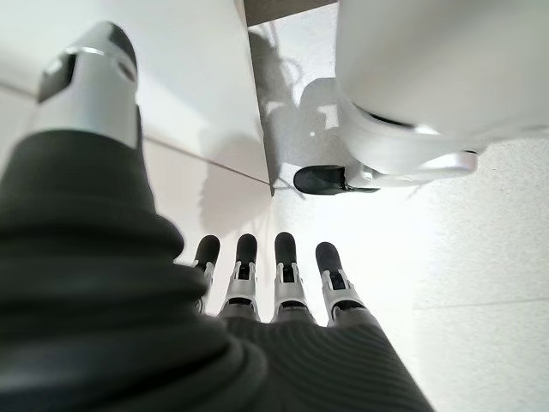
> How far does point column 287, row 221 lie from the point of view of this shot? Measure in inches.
24.0 inches
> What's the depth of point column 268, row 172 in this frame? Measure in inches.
23.6 inches
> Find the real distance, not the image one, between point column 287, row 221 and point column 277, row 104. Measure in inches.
10.8 inches
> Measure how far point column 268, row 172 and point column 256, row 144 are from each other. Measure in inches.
4.0 inches
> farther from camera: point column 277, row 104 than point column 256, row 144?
yep
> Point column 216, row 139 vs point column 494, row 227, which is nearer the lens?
point column 216, row 139
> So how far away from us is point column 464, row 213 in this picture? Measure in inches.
22.6 inches
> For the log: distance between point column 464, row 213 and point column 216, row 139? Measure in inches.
22.2 inches
